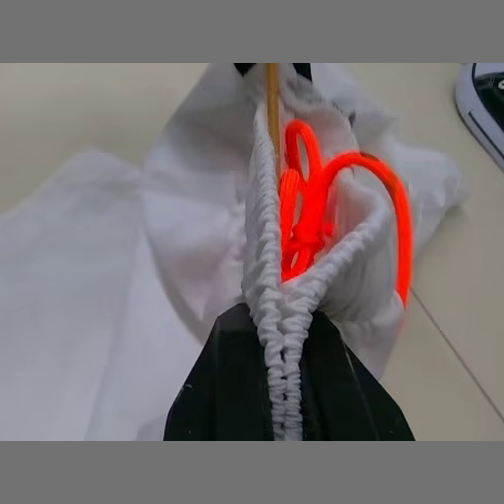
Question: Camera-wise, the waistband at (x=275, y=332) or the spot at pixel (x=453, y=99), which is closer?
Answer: waistband at (x=275, y=332)

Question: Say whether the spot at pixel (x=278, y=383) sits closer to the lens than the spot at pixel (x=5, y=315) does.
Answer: Yes

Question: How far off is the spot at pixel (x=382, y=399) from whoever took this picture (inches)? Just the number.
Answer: 2.5

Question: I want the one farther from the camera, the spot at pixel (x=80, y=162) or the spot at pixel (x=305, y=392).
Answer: spot at pixel (x=80, y=162)

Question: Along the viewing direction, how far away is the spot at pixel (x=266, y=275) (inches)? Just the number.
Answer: 2.9

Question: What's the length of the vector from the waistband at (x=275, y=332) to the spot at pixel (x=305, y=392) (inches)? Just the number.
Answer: 0.4

